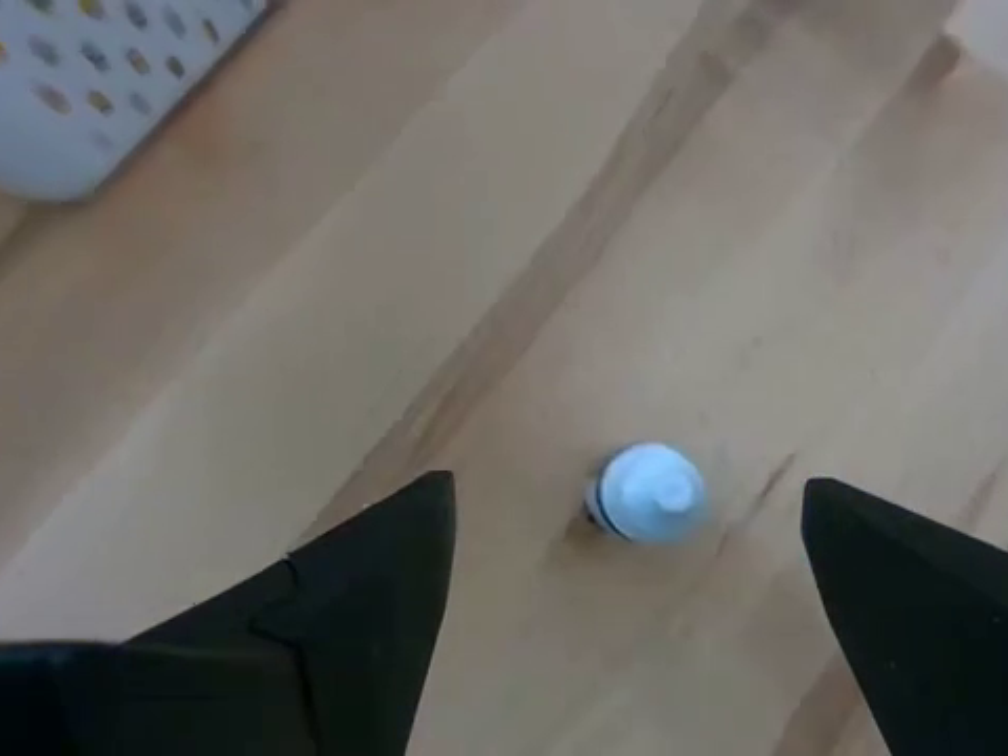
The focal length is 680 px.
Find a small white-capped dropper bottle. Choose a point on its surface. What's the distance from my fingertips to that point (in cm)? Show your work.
Where the fingertips would meet: pixel (633, 503), depth ≈ 11.0 cm
Small white-capped dropper bottle: pixel (647, 498), depth ≈ 11.1 cm
Ahead = object depth - fingertip depth = 11.1 - 11.0 = 0.1 cm
Right of the fingertips ≈ 0.2 cm
Down from the fingertips ≈ 0.0 cm
Straight-line distance = sqrt(ahead^2 + right^2 + down^2) = sqrt(0.1^2 + 0.2^2 + 0.0^2) = 0.2 cm
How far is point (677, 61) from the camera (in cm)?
16.8
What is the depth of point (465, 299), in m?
0.155
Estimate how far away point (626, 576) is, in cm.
14.8
